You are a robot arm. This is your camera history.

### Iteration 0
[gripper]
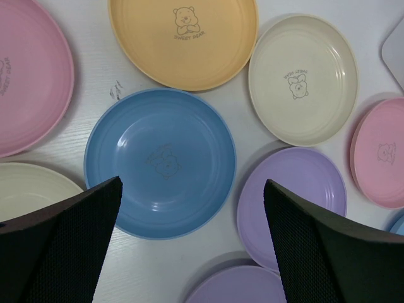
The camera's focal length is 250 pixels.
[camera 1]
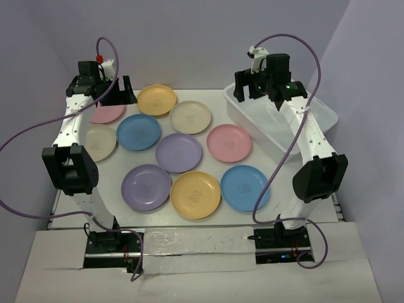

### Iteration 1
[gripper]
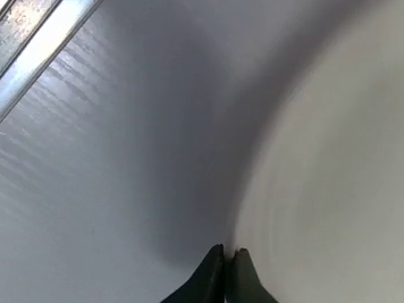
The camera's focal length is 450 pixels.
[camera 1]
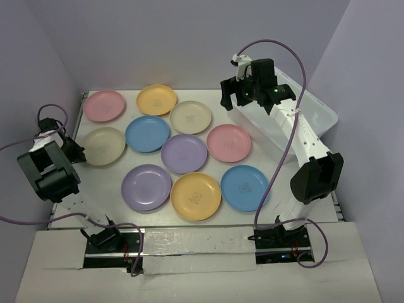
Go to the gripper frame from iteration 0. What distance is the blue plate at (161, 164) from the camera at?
roughly 342 millimeters
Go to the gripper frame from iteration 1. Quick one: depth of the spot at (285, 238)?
roughly 160 millimeters
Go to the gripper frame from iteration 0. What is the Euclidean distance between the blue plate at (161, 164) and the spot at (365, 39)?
roughly 410 millimeters
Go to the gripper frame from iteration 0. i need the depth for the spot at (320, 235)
roughly 77 millimeters
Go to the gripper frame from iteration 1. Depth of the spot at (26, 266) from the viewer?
roughly 160 millimeters
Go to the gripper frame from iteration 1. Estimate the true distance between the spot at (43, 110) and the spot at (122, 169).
roughly 29 millimeters
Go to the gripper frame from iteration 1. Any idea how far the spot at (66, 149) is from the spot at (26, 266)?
roughly 50 millimeters
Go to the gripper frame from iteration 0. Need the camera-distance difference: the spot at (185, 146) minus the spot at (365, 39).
roughly -76 millimeters
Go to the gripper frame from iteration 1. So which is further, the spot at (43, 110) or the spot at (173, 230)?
the spot at (173, 230)
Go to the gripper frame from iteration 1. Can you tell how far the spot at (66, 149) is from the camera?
roughly 141 millimeters
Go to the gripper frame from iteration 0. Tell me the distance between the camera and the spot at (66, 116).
roughly 310 millimeters
